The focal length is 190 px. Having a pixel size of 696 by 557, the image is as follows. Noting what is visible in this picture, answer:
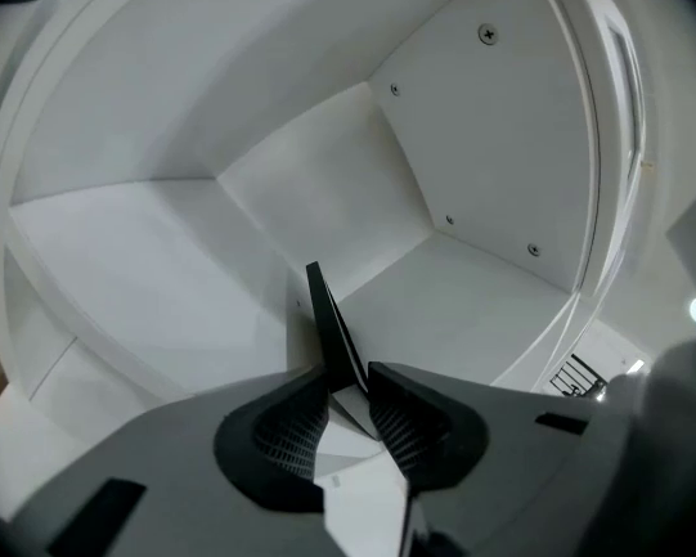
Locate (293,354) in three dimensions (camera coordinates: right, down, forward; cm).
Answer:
(-4.0, 5.7, 13.7)

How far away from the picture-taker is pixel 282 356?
0.124 metres

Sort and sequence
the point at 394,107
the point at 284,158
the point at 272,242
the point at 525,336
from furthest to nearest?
the point at 272,242 > the point at 284,158 > the point at 394,107 > the point at 525,336

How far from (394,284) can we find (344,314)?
3.56 inches

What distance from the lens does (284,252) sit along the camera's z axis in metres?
0.267

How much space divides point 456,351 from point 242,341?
18.0cm

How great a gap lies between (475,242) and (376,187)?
0.513 ft

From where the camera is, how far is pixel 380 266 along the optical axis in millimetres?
317

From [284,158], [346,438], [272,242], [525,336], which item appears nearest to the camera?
[346,438]

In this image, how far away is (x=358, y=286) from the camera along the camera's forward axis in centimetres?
32.4

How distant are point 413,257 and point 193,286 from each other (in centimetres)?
28.0

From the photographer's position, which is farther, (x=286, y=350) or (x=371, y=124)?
(x=371, y=124)

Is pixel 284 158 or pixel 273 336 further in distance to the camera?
pixel 284 158

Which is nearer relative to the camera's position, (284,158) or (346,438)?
(346,438)

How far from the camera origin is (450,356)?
0.167m

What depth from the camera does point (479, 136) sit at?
0.392ft

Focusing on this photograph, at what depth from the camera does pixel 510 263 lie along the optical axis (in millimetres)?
182

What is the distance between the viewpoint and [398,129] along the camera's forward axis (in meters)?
0.198

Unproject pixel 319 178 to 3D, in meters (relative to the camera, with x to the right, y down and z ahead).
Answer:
(-0.037, -0.131, 0.233)

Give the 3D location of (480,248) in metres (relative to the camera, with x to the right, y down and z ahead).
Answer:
(0.174, -0.038, 0.223)

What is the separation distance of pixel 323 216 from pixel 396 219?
0.375 feet

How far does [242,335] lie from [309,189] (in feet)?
0.654

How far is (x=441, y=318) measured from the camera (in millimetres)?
200
